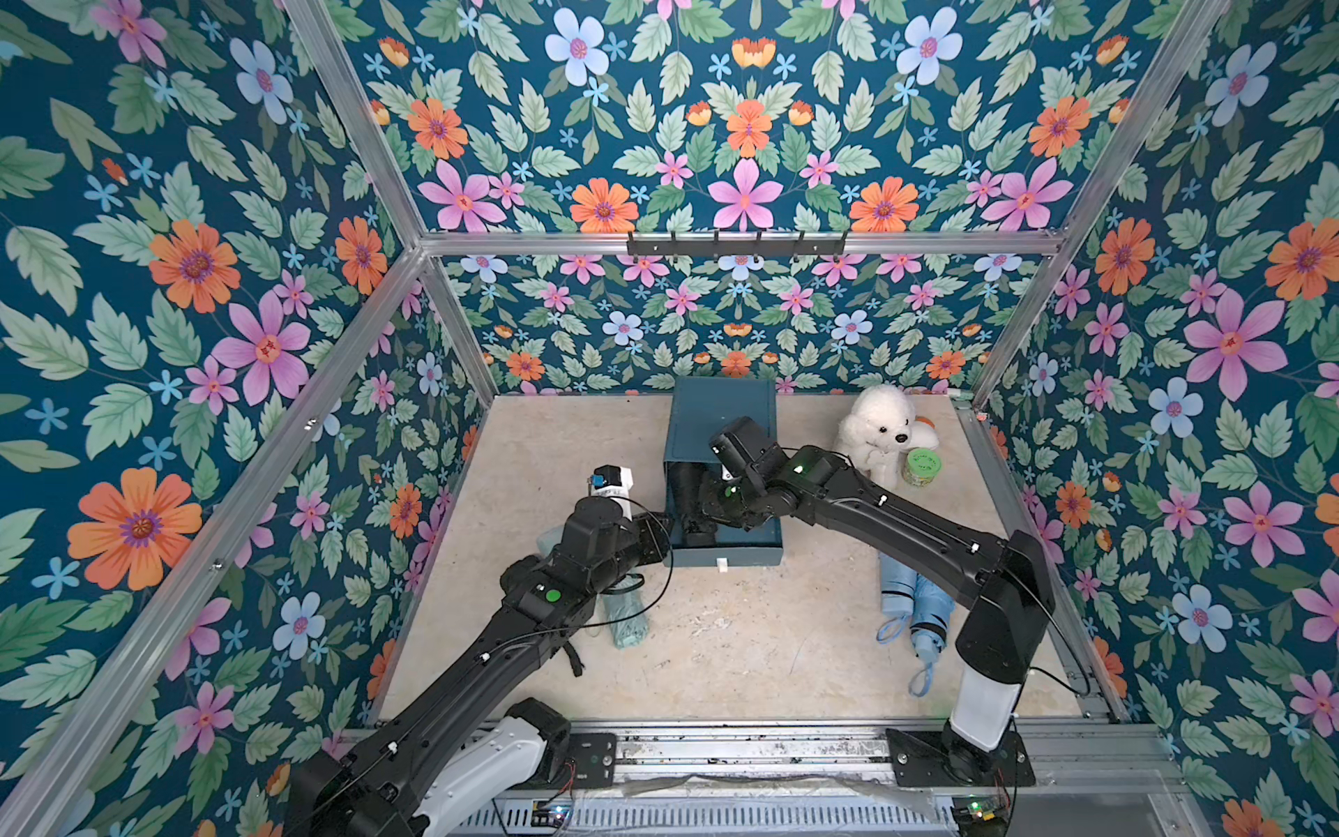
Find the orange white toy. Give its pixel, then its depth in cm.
(924, 435), 109.3 cm
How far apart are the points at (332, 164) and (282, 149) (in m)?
0.093
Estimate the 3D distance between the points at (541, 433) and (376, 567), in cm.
41.7
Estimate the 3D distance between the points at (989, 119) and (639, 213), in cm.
58.6
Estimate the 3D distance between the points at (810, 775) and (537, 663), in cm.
46.3
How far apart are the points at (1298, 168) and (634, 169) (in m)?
0.861
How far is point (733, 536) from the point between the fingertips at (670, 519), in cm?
11.2
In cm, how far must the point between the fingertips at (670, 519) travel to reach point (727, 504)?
12.6
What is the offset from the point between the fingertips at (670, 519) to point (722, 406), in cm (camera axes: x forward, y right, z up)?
10.7, 8.3, 18.1
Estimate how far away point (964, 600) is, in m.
0.484
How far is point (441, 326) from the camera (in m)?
1.062
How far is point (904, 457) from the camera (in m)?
1.056
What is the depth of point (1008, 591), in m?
0.451
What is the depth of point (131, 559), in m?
0.504
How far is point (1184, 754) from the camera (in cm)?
74.1
